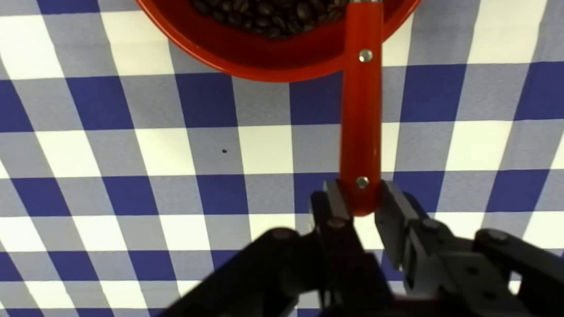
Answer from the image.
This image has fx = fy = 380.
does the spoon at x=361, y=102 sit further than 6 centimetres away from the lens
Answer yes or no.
yes
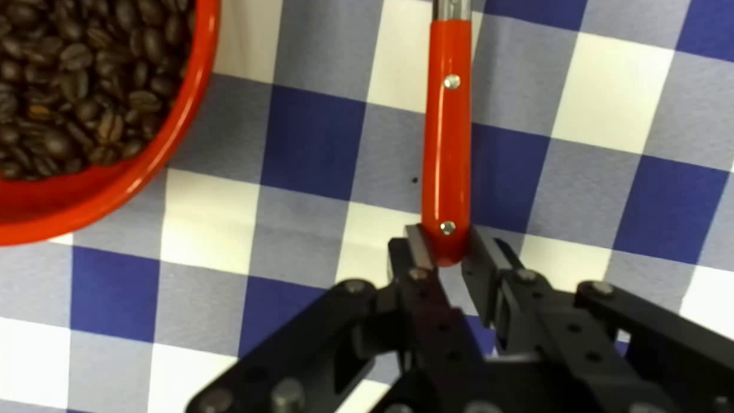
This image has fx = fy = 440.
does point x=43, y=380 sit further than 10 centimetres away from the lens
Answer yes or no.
yes
